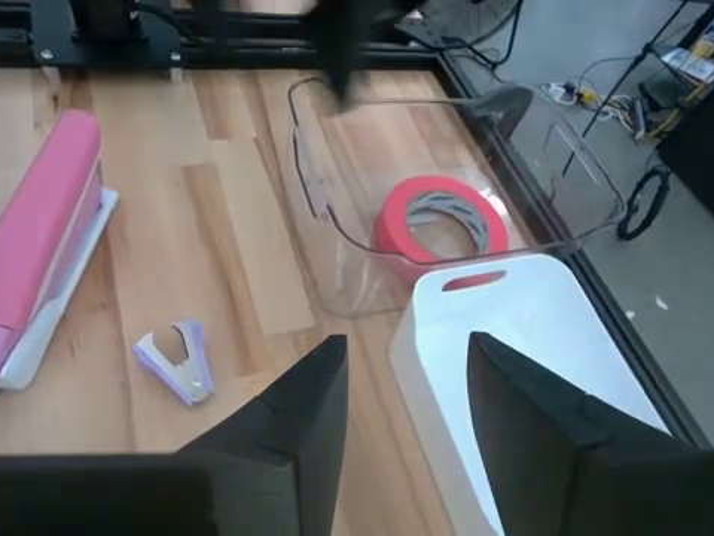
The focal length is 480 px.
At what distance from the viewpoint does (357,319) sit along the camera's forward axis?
1.267 feet

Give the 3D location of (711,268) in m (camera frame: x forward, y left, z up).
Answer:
(1.901, -1.429, -0.003)

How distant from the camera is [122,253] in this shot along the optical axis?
0.365 metres

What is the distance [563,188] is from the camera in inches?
18.03

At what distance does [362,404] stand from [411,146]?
0.961 feet

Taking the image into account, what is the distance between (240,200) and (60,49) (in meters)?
0.210

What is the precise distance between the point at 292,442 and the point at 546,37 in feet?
10.050

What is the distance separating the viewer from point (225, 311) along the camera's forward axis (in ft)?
1.186

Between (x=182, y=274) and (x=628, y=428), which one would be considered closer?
(x=628, y=428)

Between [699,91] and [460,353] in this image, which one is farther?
[699,91]

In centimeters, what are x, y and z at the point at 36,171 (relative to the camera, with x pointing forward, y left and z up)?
(30.1, 19.9, 6.0)

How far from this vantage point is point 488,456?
3.62 inches

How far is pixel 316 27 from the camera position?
23.4 centimetres

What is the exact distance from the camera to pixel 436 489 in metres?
0.329

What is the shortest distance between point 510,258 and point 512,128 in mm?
256

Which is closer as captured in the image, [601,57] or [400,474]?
[400,474]

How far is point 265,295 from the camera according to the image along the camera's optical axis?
1.237 ft
